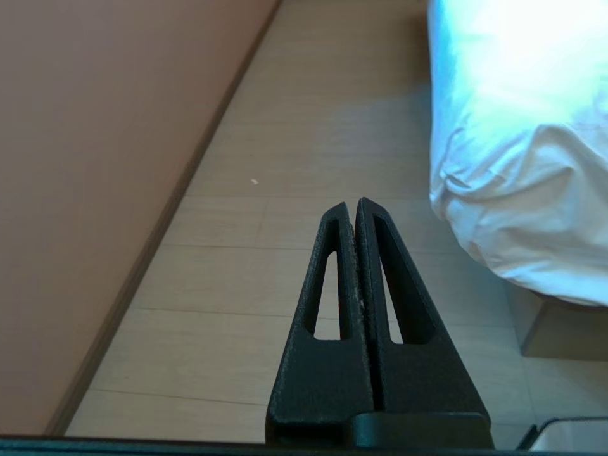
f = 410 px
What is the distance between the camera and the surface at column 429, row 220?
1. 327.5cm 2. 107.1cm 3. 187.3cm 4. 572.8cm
2

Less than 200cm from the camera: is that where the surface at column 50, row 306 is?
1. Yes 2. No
1

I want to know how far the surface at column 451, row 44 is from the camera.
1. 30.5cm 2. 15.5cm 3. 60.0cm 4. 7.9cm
3

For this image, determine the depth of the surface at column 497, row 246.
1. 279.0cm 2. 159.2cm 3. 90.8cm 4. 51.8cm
4

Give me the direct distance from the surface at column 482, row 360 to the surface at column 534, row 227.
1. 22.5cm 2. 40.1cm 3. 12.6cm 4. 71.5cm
2

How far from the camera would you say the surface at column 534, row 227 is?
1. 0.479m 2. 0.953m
1

